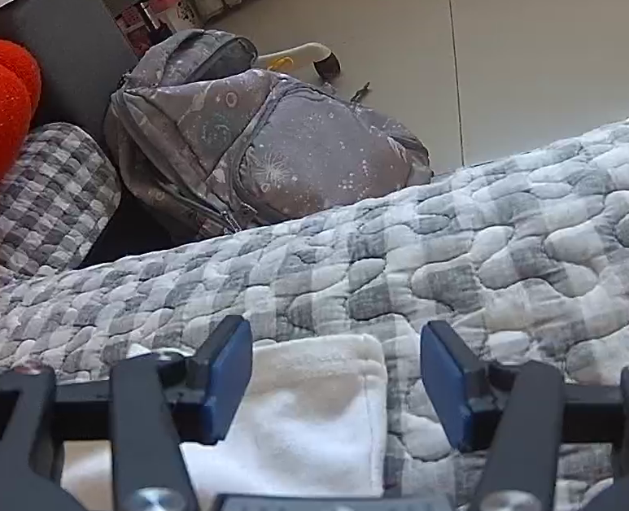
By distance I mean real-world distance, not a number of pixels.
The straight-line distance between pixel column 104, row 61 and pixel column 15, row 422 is 74cm.
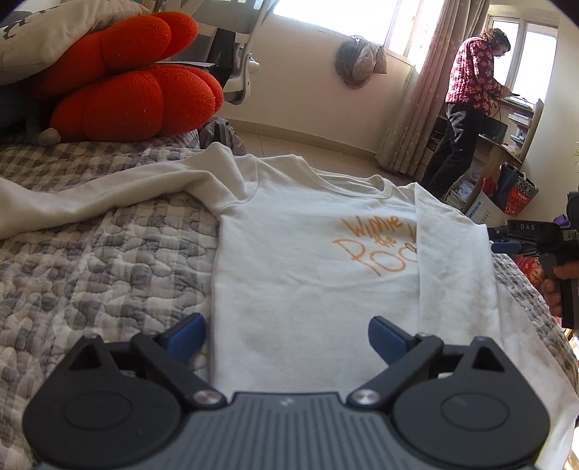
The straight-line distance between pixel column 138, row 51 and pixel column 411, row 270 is 50cm.
